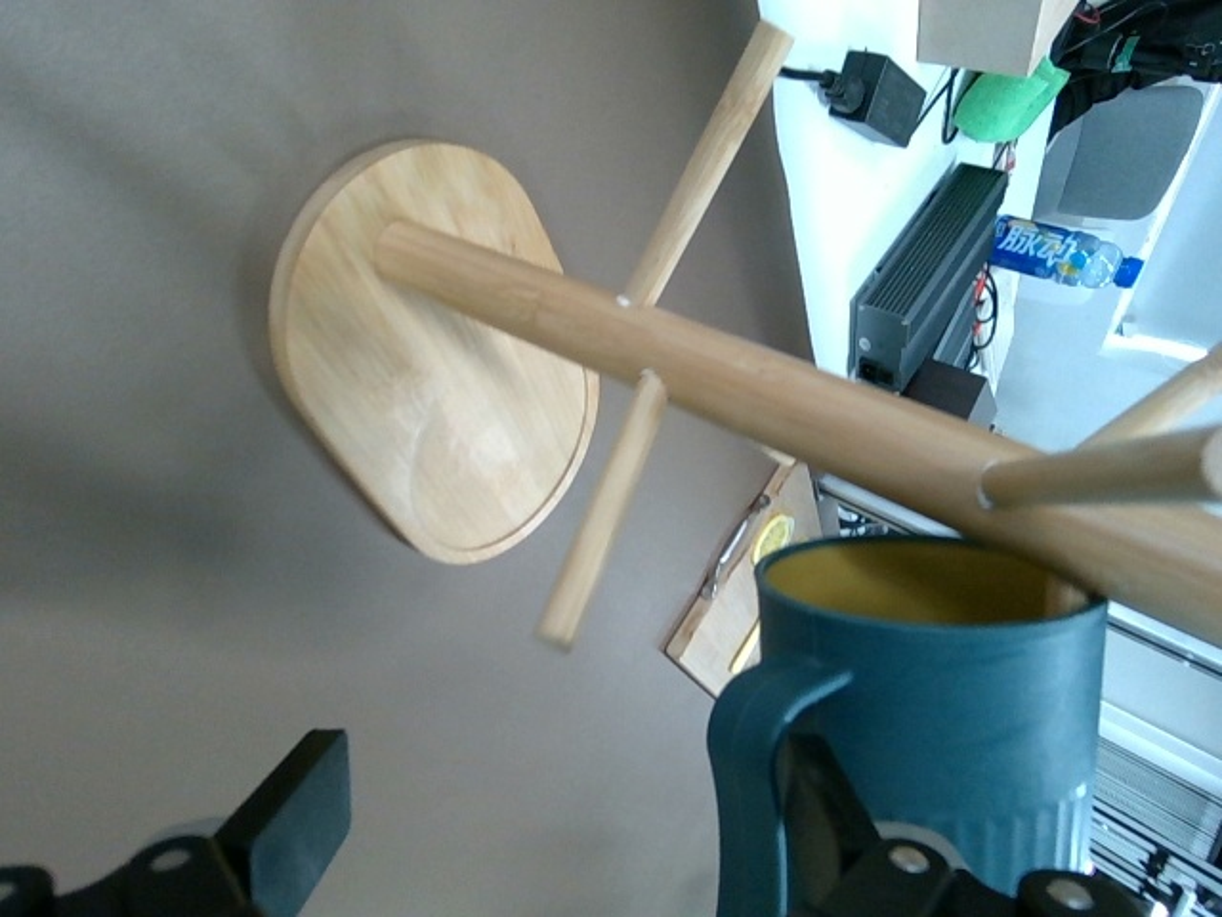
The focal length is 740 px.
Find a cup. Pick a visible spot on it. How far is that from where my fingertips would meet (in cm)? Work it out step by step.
Where the fingertips would meet: at (570, 746), depth: about 16.4 cm
Cup: at (955, 726), depth: about 14.5 cm
Forward = object depth - fingertip depth = 14.5 - 16.4 = -1.9 cm
Right of the fingertips: about 7.7 cm
Down from the fingertips: about -1.1 cm
Distance = sqrt(forward^2 + right^2 + down^2) = sqrt((-1.9)^2 + 7.7^2 + (-1.1)^2) = 8.0 cm
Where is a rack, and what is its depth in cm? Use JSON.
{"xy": [430, 383], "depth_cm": 31.4}
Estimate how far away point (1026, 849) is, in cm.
14.9
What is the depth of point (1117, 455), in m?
0.120
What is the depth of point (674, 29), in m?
0.356
